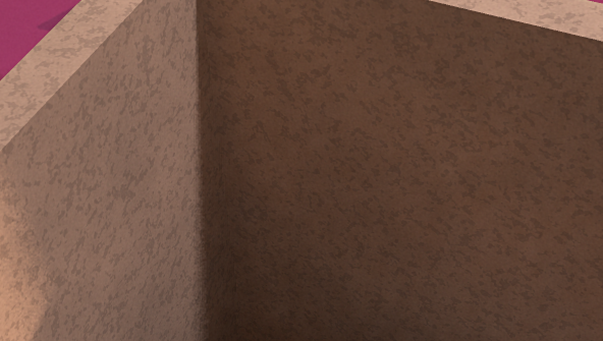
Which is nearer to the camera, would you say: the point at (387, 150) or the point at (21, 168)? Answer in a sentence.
From the camera's viewpoint, the closer of the point at (387, 150) and the point at (21, 168) is the point at (21, 168).
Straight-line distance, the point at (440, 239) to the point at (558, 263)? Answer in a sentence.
The 3D distance between the point at (440, 239) and the point at (558, 263) comes to 3.3 centimetres.
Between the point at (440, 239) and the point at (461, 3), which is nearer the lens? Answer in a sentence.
In the depth comparison of the point at (461, 3) and the point at (440, 239), the closer one is the point at (461, 3).
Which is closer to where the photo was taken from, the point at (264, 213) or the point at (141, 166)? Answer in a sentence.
The nearer to the camera, of the point at (264, 213) and the point at (141, 166), is the point at (141, 166).
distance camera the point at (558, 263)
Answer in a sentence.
From the lens, the point at (558, 263) is about 32.4 centimetres away.
